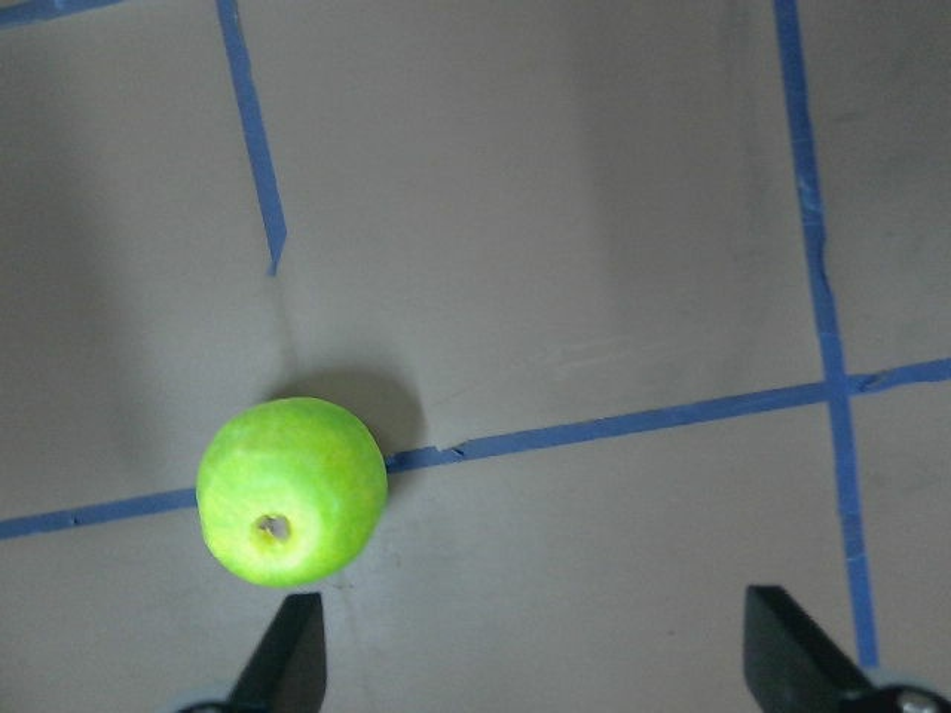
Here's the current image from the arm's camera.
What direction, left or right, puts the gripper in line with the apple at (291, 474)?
Left
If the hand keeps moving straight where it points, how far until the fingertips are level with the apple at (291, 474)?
116mm
